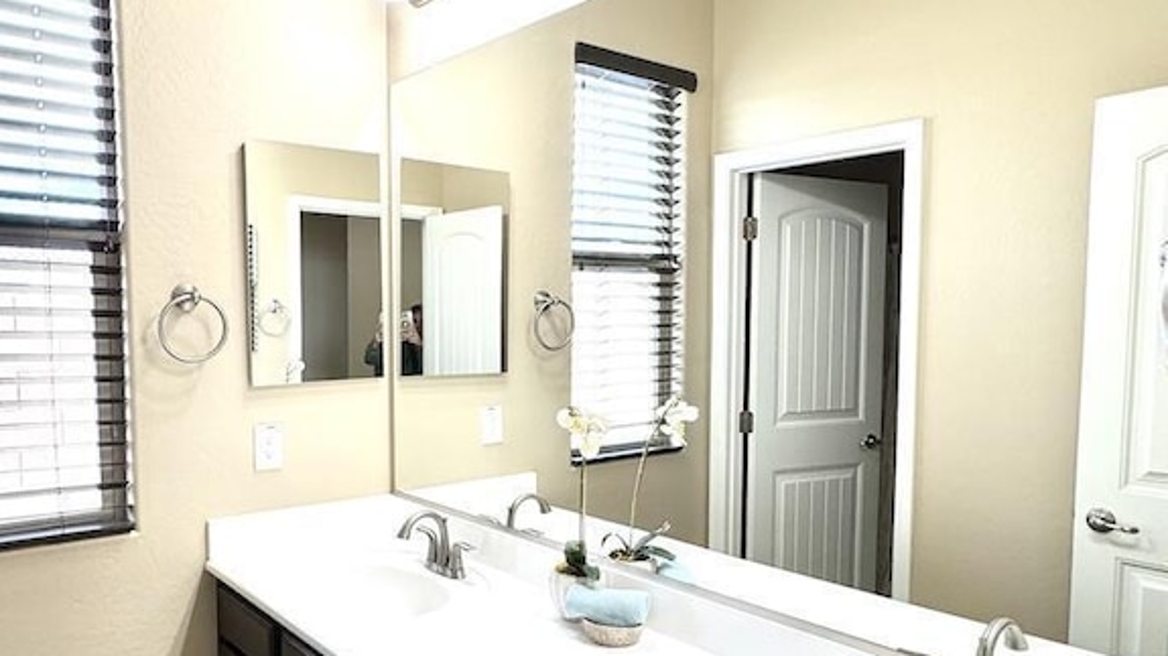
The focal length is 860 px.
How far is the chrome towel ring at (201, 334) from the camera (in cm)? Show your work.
Opposite edges: (192, 285), (192, 369)
Physical size ≈ 20.3 cm
Size in the image = 369 − 285 = 84 px
Depth = focal length × physical size ÷ size in the image = 860 × 20.3 ÷ 84 = 207.8 cm
